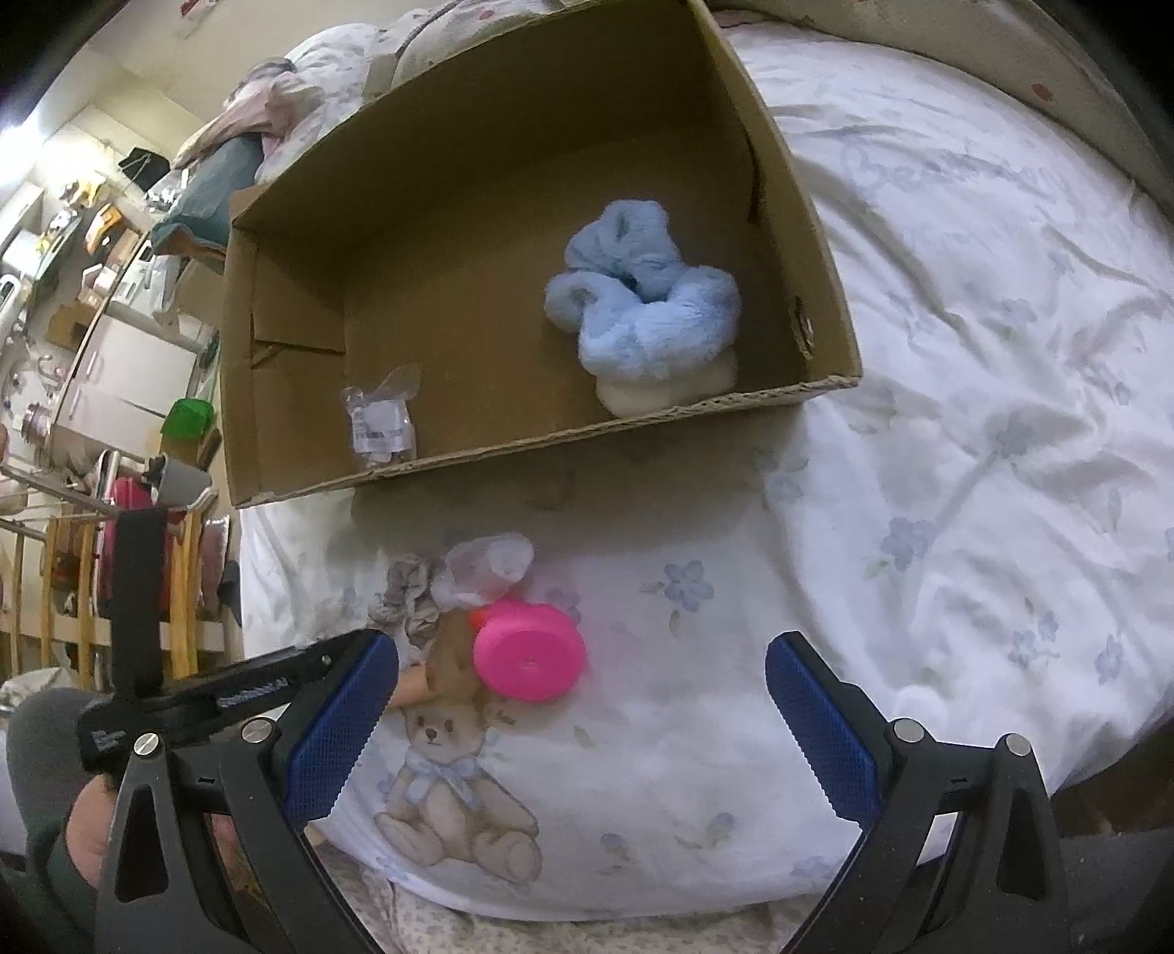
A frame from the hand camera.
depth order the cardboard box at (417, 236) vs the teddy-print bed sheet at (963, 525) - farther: the cardboard box
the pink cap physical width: 0.046 meters
